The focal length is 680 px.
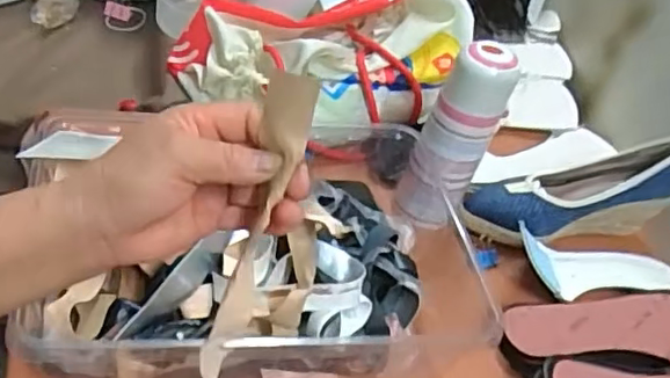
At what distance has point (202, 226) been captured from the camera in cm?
37.1

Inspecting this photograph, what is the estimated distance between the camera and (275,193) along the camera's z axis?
347mm

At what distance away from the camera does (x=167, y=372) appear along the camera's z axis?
543mm

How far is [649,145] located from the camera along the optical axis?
0.763 metres

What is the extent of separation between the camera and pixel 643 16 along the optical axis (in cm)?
88.3

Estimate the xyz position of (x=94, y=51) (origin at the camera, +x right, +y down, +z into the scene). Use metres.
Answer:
(-0.347, -0.198, 0.944)

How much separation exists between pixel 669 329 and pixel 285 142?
1.694 ft

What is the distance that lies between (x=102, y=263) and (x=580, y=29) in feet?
2.721

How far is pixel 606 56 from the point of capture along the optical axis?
3.046 ft

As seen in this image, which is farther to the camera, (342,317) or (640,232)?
(640,232)

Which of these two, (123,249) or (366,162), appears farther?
(366,162)

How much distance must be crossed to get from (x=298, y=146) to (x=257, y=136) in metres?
0.023

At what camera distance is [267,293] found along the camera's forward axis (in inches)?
21.43

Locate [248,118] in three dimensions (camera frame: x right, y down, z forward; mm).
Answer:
(-46, -36, 351)

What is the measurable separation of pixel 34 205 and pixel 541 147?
0.694 metres

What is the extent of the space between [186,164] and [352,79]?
1.604 feet

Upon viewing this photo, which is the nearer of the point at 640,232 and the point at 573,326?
the point at 573,326

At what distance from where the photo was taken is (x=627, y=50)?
0.896 metres

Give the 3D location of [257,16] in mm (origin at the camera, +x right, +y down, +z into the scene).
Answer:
(-96, -208, 826)

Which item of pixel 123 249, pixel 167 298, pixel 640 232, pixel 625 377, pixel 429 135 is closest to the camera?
pixel 123 249

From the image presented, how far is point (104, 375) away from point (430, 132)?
38.2 cm

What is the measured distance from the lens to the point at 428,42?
80.9cm

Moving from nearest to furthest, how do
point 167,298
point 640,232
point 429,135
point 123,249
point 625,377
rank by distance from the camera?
point 123,249
point 167,298
point 625,377
point 429,135
point 640,232
